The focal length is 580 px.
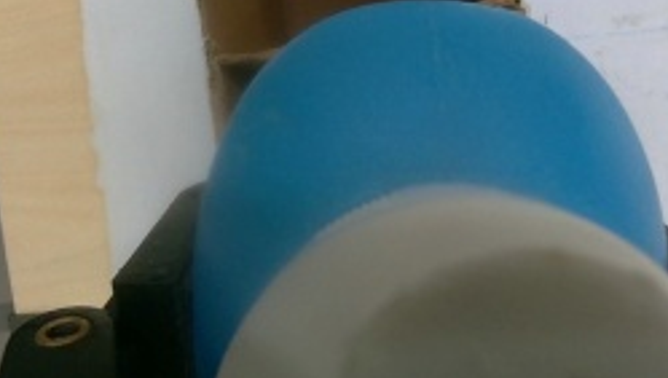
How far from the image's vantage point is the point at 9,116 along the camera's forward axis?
15.34 inches

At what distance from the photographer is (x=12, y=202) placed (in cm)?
39.6

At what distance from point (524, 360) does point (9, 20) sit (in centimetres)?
41.9

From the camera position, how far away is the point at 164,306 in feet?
0.28

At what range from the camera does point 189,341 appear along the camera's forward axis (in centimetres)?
8.5

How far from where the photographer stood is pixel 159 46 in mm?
357

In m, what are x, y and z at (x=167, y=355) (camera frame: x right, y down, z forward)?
(-0.024, 0.024, 0.085)

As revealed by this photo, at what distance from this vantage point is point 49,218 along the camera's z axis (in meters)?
0.39

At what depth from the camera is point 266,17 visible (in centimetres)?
28.2

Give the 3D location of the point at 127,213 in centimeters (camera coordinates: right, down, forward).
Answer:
(-13.1, 1.5, 37.1)

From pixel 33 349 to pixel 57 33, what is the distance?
35.4cm

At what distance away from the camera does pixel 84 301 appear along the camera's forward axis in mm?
394
